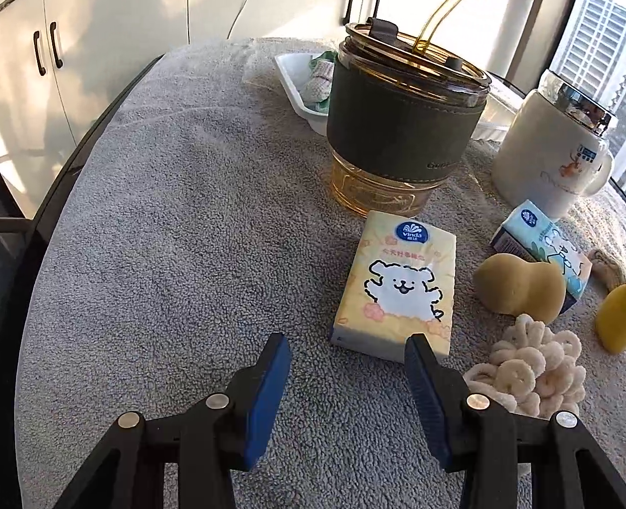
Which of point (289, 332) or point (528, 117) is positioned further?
point (528, 117)

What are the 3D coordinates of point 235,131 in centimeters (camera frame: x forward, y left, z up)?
(25.7, 7.2, 11.0)

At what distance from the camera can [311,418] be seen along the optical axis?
12.3cm

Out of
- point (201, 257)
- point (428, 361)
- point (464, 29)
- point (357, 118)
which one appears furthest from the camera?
point (464, 29)

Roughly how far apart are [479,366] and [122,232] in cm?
22.8

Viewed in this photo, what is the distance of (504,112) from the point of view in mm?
306

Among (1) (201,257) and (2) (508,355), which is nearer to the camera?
(2) (508,355)

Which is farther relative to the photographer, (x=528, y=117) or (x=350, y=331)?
(x=528, y=117)

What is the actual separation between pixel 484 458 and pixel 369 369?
0.09m

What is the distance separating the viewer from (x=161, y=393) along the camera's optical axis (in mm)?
123

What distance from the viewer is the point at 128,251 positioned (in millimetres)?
171

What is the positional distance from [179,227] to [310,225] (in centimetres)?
8.4

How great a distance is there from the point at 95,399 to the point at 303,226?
156 mm

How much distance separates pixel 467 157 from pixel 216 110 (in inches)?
9.92

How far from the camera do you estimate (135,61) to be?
1.750ft

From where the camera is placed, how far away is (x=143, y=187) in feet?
0.68

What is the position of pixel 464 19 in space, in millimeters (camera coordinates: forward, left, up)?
(548, -361, 605)

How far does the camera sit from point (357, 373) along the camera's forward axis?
0.449 ft

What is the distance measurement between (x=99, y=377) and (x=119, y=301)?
0.04 metres

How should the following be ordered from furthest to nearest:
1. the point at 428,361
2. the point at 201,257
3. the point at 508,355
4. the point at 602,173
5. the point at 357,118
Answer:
the point at 602,173 > the point at 201,257 > the point at 357,118 > the point at 508,355 > the point at 428,361

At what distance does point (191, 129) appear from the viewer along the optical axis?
258 millimetres

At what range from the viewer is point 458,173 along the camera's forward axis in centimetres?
24.1

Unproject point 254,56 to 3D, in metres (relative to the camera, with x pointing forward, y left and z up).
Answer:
(0.406, 0.099, 0.306)
